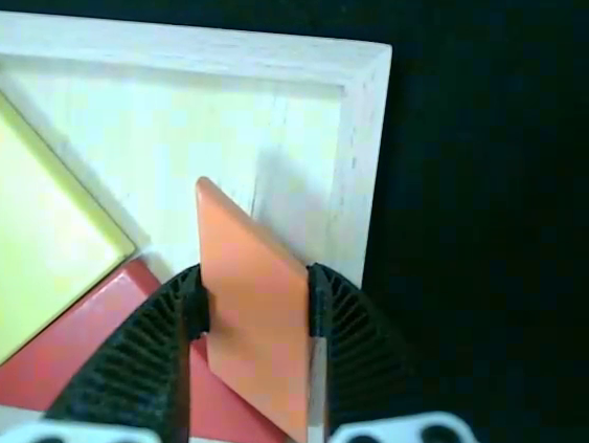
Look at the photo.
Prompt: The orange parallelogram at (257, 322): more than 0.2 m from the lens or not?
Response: No

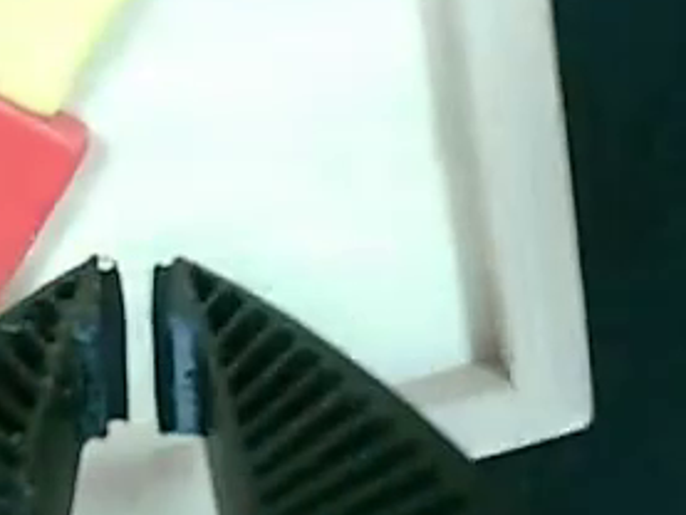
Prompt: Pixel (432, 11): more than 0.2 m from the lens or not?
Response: No

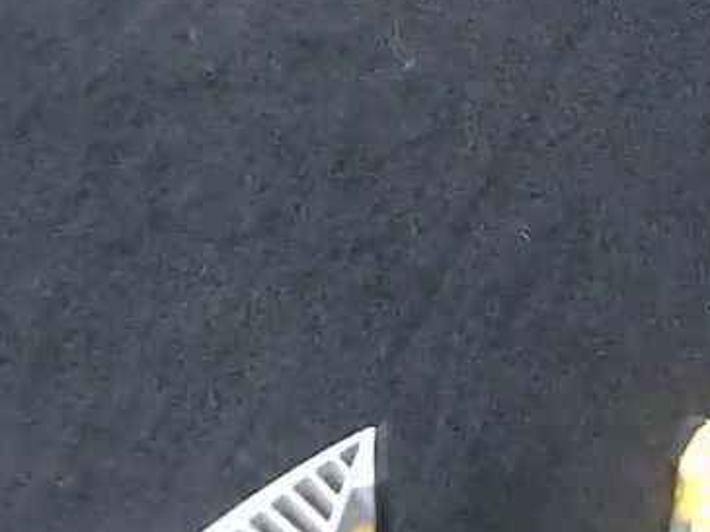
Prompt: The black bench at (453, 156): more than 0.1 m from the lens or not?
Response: Yes

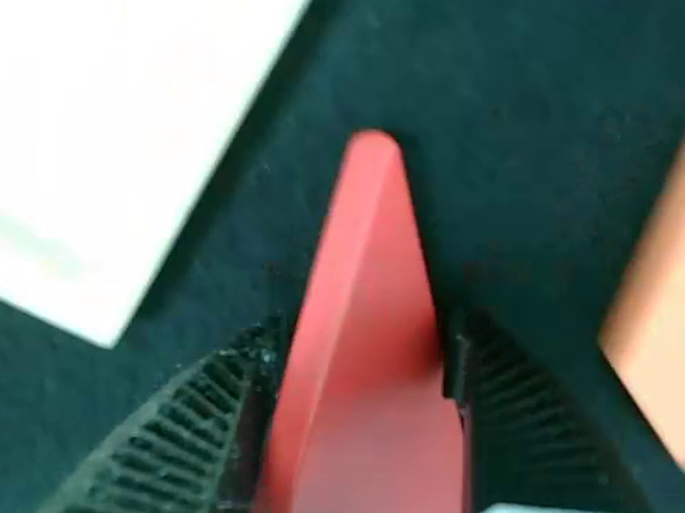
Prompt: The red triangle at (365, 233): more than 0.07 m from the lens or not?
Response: Yes

